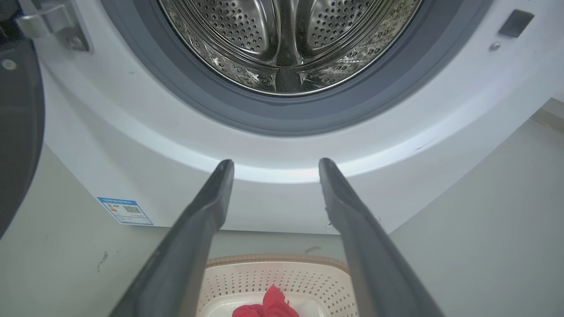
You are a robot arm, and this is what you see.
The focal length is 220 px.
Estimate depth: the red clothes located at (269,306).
Around 38.9 centimeters.
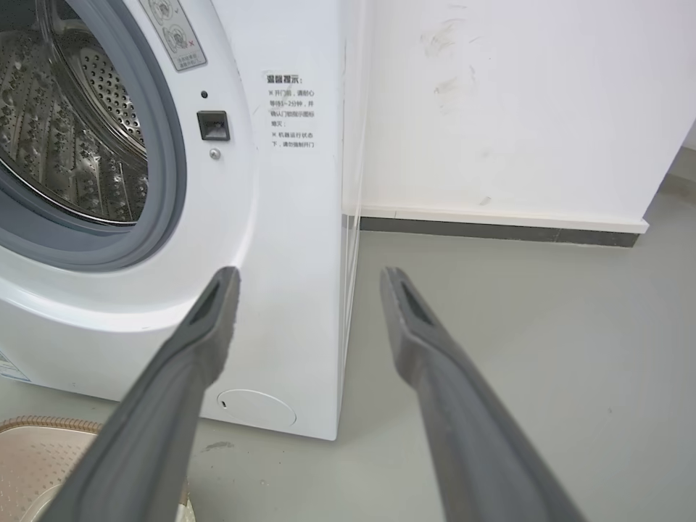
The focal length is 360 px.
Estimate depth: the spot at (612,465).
Around 54.8 centimeters.
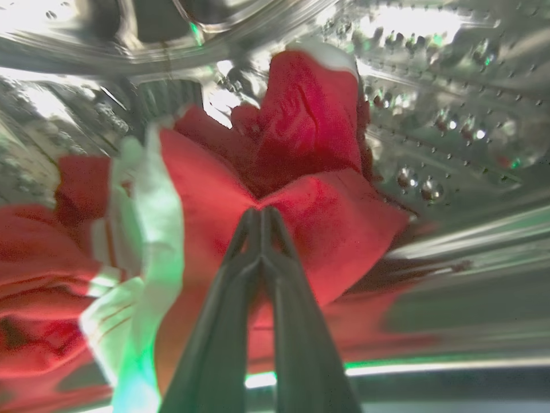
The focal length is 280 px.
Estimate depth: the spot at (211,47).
Around 30.3 centimeters.
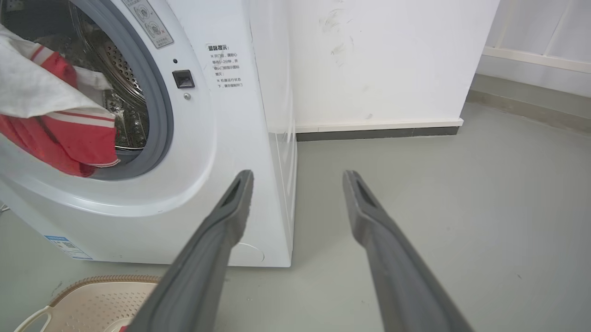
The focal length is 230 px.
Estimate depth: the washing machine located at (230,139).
Around 31.9 centimeters.
